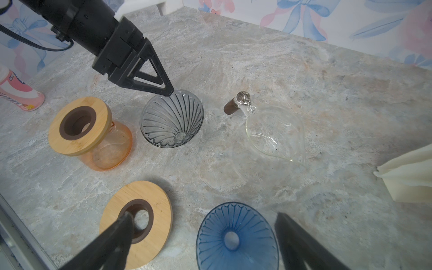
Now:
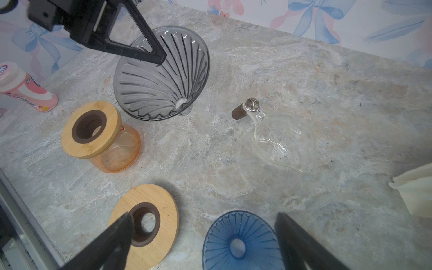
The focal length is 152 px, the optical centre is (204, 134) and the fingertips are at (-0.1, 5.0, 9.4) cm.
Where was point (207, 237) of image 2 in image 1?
[201, 230]
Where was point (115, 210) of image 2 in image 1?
[106, 208]
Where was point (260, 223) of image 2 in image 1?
[253, 214]
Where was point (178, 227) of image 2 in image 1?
[172, 223]
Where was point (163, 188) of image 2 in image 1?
[156, 185]
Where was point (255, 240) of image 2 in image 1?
[248, 231]
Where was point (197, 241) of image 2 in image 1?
[192, 236]
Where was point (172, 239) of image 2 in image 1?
[166, 234]
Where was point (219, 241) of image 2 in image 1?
[212, 234]
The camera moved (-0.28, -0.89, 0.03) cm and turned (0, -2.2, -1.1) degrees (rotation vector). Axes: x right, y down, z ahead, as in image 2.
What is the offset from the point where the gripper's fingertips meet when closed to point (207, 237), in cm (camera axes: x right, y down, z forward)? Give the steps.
Match in image 1: (201, 230)
Lens distortion: small
Corrected for the turn = (201, 230) rotated by (0, 2.2, 1.1) degrees = (205, 230)
Parallax in y = 230 − 237 = -7 px, too small to triangulate
Depth ≈ 19.0 cm
Right of the camera ≈ 0.4 cm
Down from the camera ≈ 12.1 cm
From the fingertips = (right, down, depth) − fingertips = (0.4, 12.1, 19.0) − (-0.1, 5.0, 9.4) = (0.5, 7.1, 9.6) cm
Between the fingers? no
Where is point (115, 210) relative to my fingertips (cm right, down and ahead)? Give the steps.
Match in image 1: (106, 208)
Lens distortion: small
Corrected for the turn = (106, 208) rotated by (0, 2.2, 1.1) degrees = (113, 204)
Parallax in y = 204 − 210 = -6 px, too small to triangulate
Depth ≈ 26.5 cm
Right of the camera ≈ -15.6 cm
Down from the camera ≈ 12.4 cm
From the fingertips = (right, down, depth) − fingertips = (-15.6, 12.4, 26.5) − (-0.1, 5.0, 9.4) = (-15.5, 7.4, 17.1) cm
Between the fingers? no
